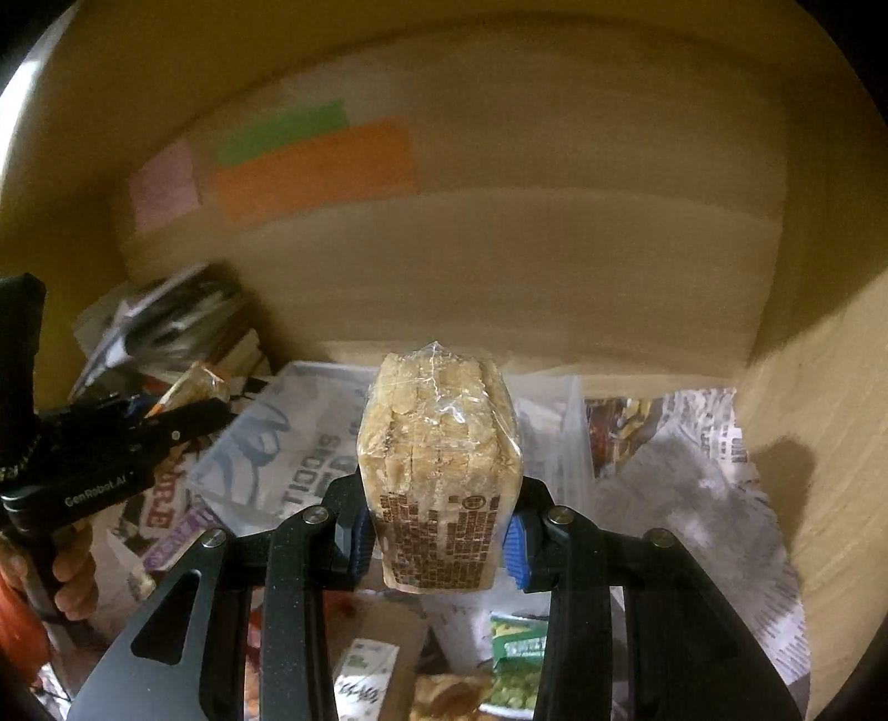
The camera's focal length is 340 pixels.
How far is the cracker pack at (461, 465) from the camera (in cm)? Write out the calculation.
Actual size ~ 3.9 cm
Endpoints: (362, 485), (522, 454)
Size in pixels = sqrt((522 - 362)**2 + (485 - 454)**2) = 163 px
Distance from the camera = focal length * actual size / size in pixels = 340 * 3.9 / 163 = 8.1 cm
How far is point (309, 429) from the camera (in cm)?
32.0
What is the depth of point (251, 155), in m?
0.23
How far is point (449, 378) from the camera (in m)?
0.10
